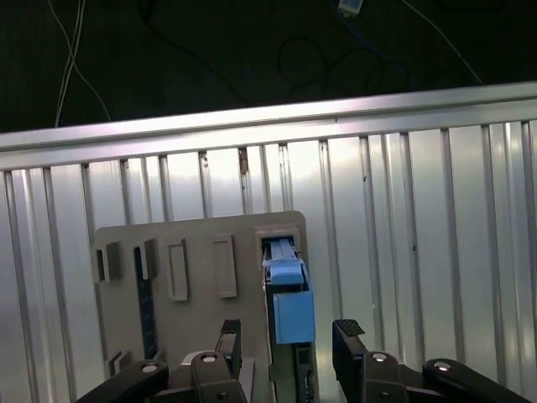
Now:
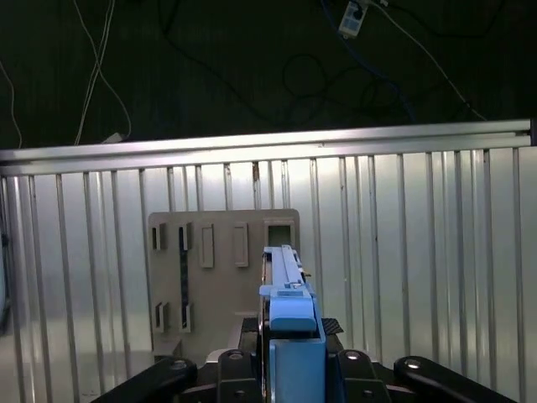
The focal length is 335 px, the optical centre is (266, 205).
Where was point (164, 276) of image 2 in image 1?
[122, 313]
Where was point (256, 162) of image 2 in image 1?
[243, 148]
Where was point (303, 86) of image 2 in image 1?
[300, 72]
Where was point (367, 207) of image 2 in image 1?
[402, 206]
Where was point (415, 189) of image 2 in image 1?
[468, 177]
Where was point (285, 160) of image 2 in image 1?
[284, 144]
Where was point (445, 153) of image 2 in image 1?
[509, 125]
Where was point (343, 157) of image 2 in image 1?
[365, 136]
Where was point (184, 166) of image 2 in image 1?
[143, 157]
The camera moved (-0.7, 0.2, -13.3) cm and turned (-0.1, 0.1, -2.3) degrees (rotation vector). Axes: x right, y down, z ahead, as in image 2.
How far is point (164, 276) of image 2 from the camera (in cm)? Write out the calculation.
In image 1: (122, 313)
Lens distortion: small
With the camera's turn undone = (122, 313) rotated by (0.1, -0.1, 2.3) degrees = (117, 307)
Parallax in x = 117 - 164 = -47 px
Pixels from centre = 117 - 266 = -149 px
Depth = (focal length × move right - pixels from centre × move ahead) / parallax = (335 × (-0.7) - (-149) × (-13.3)) / (-47) = (-234.5 - 1981.7) / (-47) = -2216.2 / (-47) = 47.2 cm
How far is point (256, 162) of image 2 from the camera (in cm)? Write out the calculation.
In image 1: (243, 148)
Lens distortion: small
With the camera's turn undone = (243, 148) rotated by (0.1, -0.1, 2.3) degrees = (245, 147)
Parallax in y = 147 - 162 = -15 px
Pixels from centre = 147 - 205 = -58 px
Depth = (focal length × move down - pixels from centre × move ahead) / parallax = (335 × 0.2 - (-58) × (-13.3)) / (-15) = (67 - 771.4) / (-15) = -704.4 / (-15) = 47.0 cm
